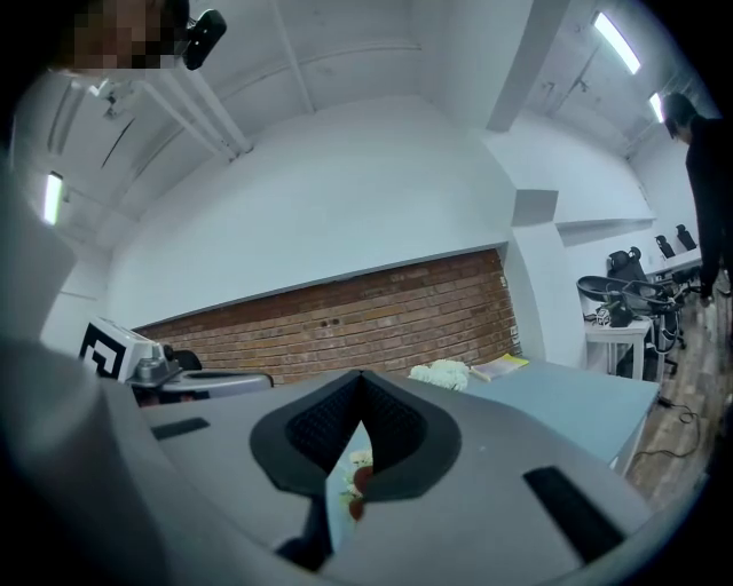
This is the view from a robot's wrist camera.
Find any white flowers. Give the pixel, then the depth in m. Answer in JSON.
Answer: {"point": [442, 373], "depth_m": 0.347}
